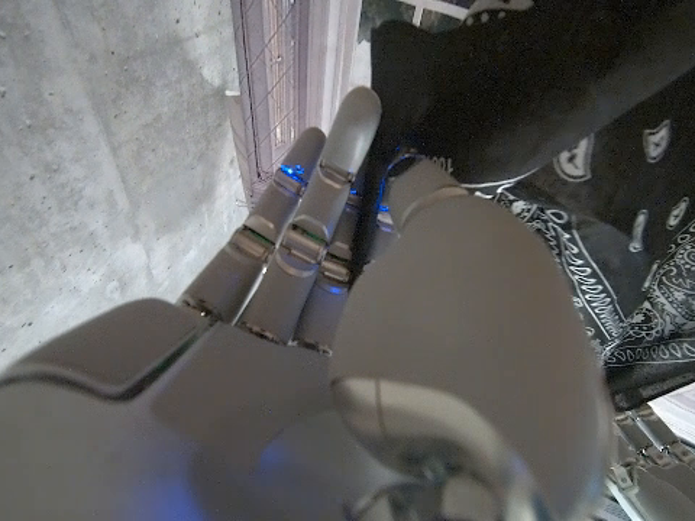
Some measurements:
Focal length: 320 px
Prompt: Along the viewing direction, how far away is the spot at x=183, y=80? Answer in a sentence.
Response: Its depth is about 618mm.

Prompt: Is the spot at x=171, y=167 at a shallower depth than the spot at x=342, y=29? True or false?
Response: false

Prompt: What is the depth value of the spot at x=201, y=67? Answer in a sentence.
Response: It's about 654mm away.

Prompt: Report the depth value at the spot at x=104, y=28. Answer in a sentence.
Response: I'd estimate 448mm.

